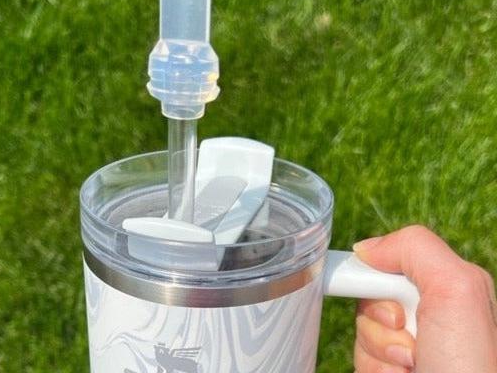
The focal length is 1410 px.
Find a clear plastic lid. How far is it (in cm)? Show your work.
Location: (242, 261)
Endpoints: (82, 217), (328, 233)
Size in the image = sqrt((328 - 82)**2 + (233 - 217)**2) = 247 px
Physical size ~ 10.1 cm
Depth = focal length * physical size / size in the image = 1410 * 10.1 / 247 = 57.7 cm
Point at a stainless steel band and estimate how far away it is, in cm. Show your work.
Location: (200, 293)
Endpoints: (88, 267), (310, 281)
Size in the image = sqrt((310 - 88)**2 + (281 - 267)**2) = 222 px
Physical size ~ 8.4 cm
Depth = focal length * physical size / size in the image = 1410 * 8.4 / 222 = 53.4 cm
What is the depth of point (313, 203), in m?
0.59
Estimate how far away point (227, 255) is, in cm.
53.3
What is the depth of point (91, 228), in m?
0.55
